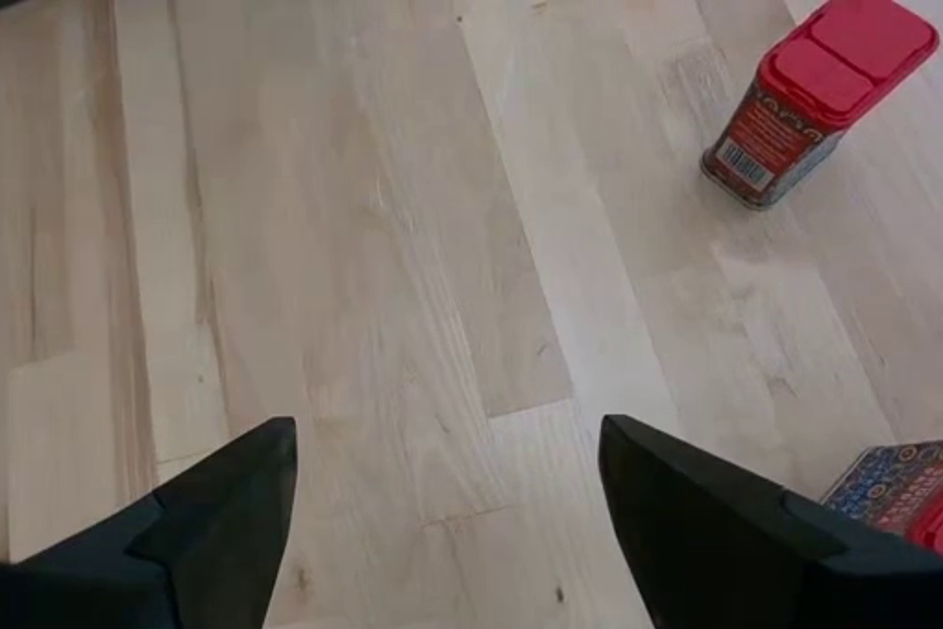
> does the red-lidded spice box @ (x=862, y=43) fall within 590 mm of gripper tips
Yes.
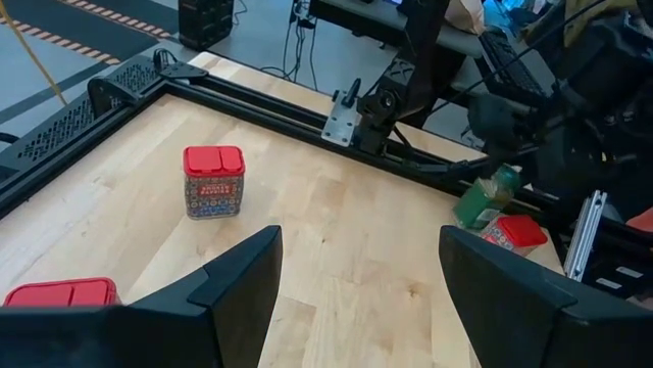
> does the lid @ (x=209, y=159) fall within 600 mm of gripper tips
Yes.
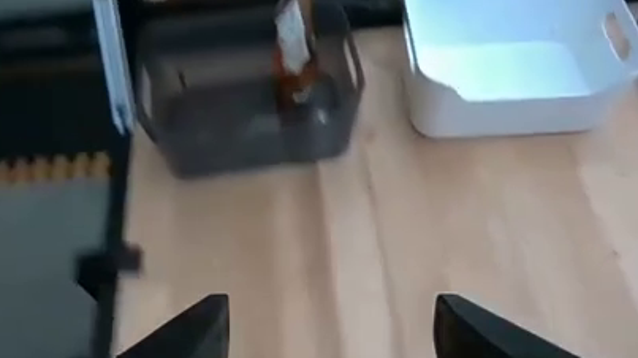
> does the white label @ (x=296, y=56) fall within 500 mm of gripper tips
Yes.
